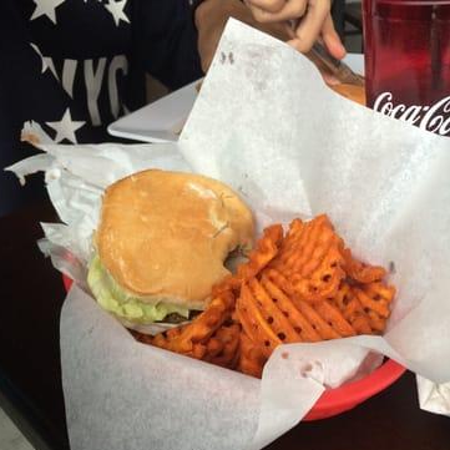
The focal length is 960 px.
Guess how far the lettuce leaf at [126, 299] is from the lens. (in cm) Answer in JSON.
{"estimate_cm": 59.4}
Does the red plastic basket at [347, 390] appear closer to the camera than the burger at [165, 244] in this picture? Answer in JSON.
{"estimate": true}
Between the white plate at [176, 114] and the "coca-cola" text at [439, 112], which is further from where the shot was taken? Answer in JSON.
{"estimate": "white plate"}
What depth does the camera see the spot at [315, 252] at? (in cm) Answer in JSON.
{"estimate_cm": 56.3}
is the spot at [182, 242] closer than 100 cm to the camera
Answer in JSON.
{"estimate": true}
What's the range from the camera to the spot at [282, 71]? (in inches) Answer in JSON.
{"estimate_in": 23.7}
